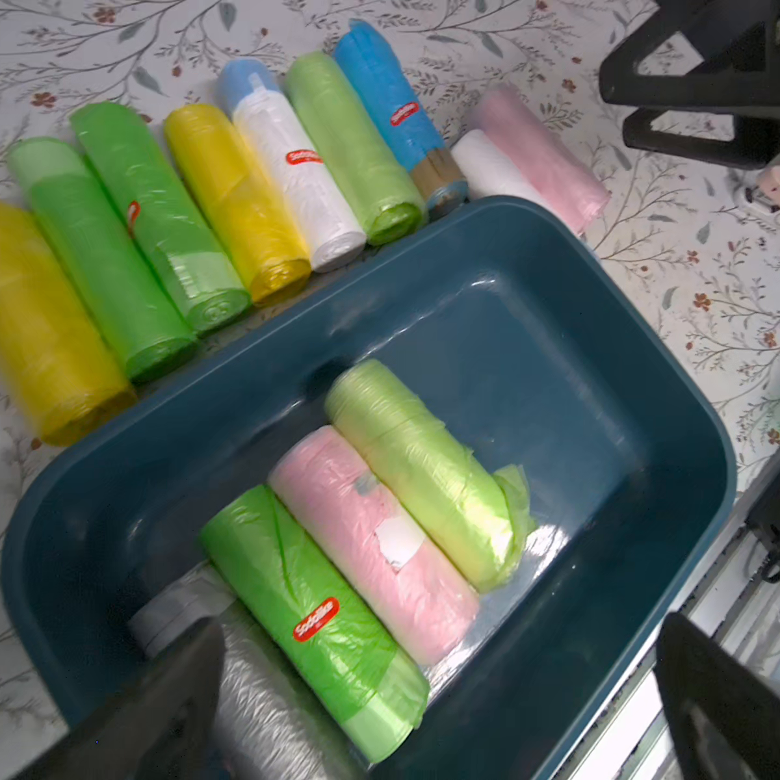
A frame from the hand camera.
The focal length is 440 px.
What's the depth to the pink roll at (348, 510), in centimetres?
23.3 centimetres

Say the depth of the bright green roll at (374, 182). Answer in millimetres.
306 millimetres

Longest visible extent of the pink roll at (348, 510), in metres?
0.129 metres

